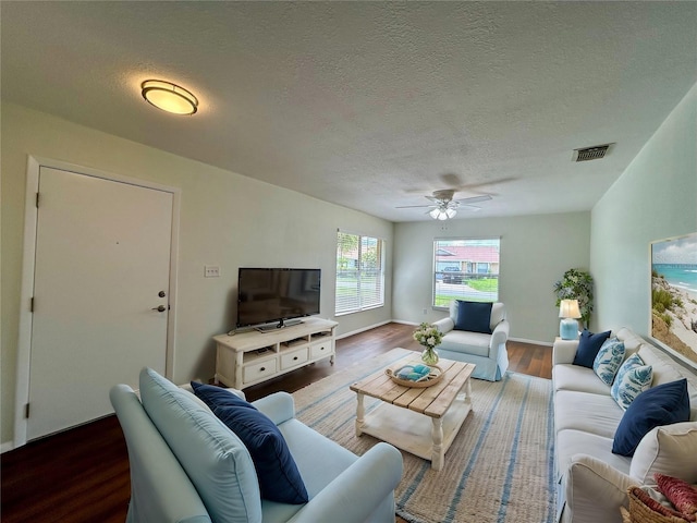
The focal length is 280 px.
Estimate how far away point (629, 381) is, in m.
1.882
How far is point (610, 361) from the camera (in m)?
2.324
